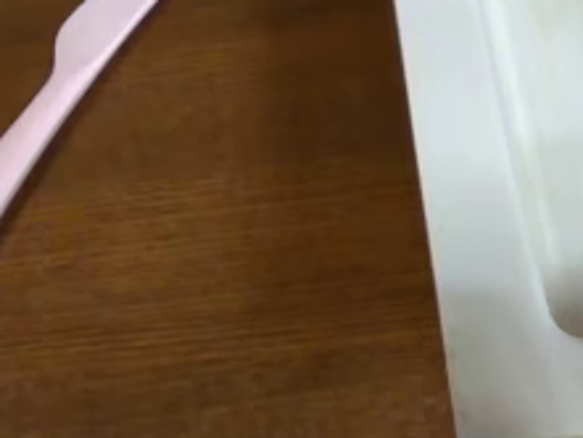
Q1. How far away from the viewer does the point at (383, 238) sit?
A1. 21.1 cm.

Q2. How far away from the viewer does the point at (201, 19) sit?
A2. 25.6 cm.

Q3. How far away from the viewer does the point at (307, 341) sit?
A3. 20.4 cm.

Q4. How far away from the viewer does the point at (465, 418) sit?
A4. 14.8 cm.

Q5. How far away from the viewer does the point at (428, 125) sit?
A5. 17.0 cm.

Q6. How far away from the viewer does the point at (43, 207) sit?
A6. 23.7 cm.

